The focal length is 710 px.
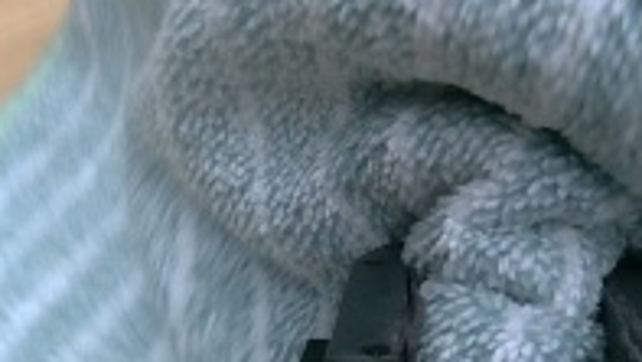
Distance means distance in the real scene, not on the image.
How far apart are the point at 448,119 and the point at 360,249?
0.022 metres

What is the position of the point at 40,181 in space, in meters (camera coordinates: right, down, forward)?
(-0.057, 0.001, 0.159)

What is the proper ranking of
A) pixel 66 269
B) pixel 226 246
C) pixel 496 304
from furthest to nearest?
pixel 66 269 > pixel 226 246 > pixel 496 304

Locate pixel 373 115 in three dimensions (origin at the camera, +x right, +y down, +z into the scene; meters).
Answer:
(0.007, -0.008, 0.094)

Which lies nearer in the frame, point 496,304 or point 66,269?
point 496,304

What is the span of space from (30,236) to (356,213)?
0.263ft

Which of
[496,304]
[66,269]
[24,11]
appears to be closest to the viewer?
[496,304]

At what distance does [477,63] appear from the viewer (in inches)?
3.45

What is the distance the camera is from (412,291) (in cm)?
9.0

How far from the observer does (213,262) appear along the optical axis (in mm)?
111

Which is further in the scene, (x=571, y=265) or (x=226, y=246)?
(x=226, y=246)

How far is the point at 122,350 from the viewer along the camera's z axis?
12.7cm

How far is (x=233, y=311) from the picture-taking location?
0.108 m

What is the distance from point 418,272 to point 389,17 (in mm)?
32

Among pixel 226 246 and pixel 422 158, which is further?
pixel 226 246

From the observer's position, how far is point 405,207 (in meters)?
0.094

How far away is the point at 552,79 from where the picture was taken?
9.1 centimetres

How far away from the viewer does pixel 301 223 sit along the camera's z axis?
0.323ft

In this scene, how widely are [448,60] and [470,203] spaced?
0.70 inches

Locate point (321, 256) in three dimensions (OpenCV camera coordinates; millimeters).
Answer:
(0, 11, 99)

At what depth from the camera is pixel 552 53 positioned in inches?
3.52

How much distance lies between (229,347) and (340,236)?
0.025m

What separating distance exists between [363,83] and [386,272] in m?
0.024
